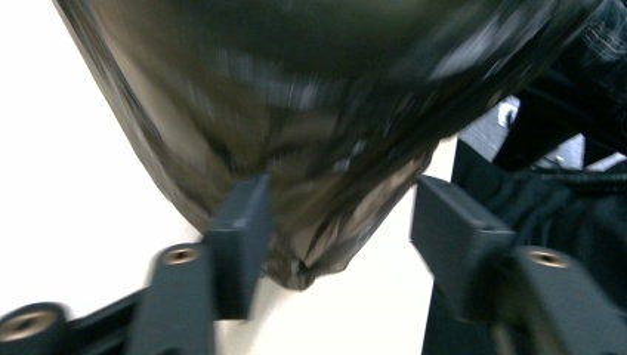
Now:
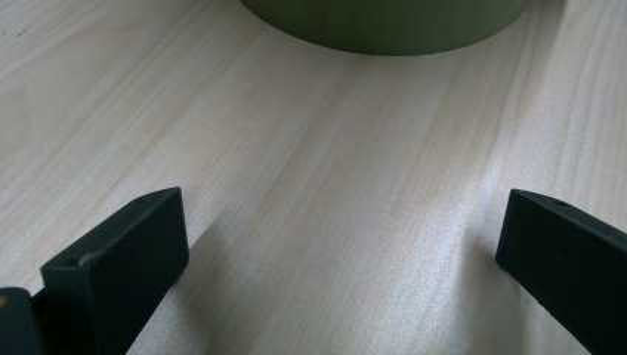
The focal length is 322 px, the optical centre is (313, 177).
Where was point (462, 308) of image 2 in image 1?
out of view
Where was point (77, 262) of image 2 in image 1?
on the gripper
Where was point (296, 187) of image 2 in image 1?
hidden
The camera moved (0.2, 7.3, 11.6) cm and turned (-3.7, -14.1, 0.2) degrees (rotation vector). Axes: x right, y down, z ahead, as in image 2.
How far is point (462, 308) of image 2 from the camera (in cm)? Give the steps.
In image 1: out of view, so can't triangulate
Estimated depth ≈ 9.1 cm
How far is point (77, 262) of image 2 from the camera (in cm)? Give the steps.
In image 1: it moves with the camera, so can't triangulate
Estimated depth ≈ 5.1 cm
